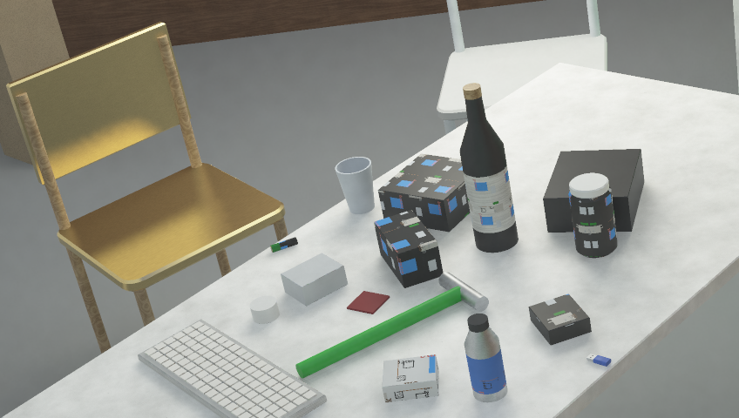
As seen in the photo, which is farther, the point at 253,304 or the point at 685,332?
the point at 685,332

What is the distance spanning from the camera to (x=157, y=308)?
3.842 metres

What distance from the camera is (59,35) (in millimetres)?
4776

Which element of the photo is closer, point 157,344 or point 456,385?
point 456,385

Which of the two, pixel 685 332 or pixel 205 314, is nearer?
pixel 205 314

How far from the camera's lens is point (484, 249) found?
239.0 centimetres

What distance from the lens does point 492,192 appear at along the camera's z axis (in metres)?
2.326

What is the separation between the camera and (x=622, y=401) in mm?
3091

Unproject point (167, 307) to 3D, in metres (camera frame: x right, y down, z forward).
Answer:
(-0.565, 0.277, 3.835)

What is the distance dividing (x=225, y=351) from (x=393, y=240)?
0.347m

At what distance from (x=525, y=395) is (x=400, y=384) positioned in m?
0.187

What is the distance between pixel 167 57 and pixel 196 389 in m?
1.395

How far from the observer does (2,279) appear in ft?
13.672

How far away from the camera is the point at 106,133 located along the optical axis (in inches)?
131.63

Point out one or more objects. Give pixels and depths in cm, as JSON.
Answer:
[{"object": "keyboard", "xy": [229, 375], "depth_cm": 217.0}, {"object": "jar", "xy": [593, 215], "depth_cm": 226.0}]

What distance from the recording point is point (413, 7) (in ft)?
17.973

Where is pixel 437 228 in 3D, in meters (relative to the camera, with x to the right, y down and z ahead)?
(0.123, 0.036, 2.488)

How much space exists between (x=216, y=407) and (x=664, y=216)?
33.48 inches
